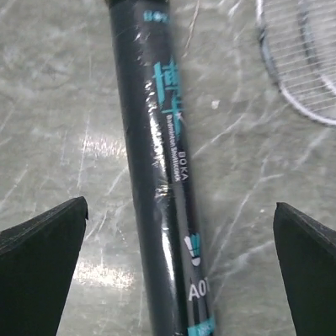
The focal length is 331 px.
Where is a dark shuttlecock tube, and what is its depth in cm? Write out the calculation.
Location: (164, 174)
Edge pixels: (130, 178), (190, 170)
Apparent span = √((190 − 130)² + (178 − 170)²) = 61 px
Real span ≈ 5.9 cm
Distance = focal length × real span ÷ apparent span = 331 × 5.9 ÷ 61 = 32.0 cm
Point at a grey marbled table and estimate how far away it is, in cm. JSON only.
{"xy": [9, 90], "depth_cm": 37.0}
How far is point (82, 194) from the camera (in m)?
0.370
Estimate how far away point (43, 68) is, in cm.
37.4
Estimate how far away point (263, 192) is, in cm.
38.4
